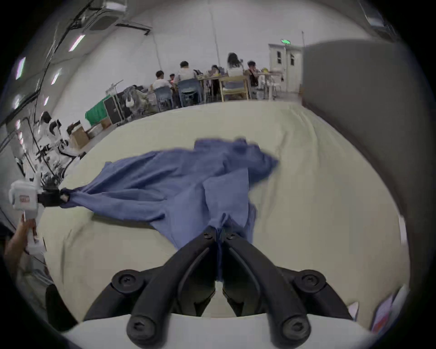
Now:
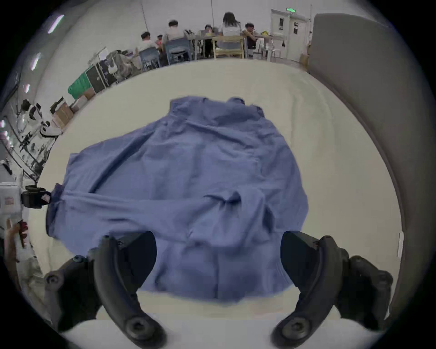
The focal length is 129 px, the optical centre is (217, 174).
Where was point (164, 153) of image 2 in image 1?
[191, 173]
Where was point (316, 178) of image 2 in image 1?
[299, 185]
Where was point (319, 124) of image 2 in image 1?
[305, 148]
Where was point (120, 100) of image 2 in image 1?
[145, 134]
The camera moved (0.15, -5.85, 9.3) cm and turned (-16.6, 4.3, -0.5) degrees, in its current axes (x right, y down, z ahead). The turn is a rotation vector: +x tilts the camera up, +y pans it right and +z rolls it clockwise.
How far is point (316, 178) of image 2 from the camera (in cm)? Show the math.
Same point in image 1: (299, 185)
Lens distortion: too large to triangulate
Depth by eye ~ 18.1 cm
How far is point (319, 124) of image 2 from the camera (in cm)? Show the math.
Same point in image 1: (305, 148)
Lens distortion: too large to triangulate
Depth by eye ~ 25.0 cm
